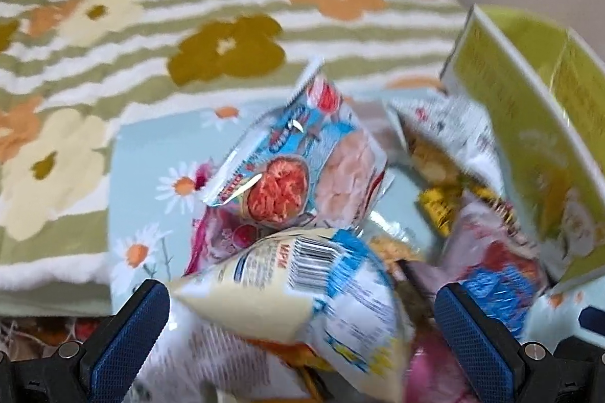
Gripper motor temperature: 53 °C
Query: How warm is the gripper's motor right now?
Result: It's at 53 °C.
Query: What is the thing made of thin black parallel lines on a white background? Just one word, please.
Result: Barcode
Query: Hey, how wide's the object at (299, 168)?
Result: 3cm.
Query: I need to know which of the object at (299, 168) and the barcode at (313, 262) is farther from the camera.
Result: The object at (299, 168).
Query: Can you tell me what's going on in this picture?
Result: A gripper is reaching toward a pile of colorful packaged snacks on a light blue surface with daisies, next to a striped floral cloth and a green box.
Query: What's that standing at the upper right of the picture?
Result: It is a yellow-green box with a pale edge.
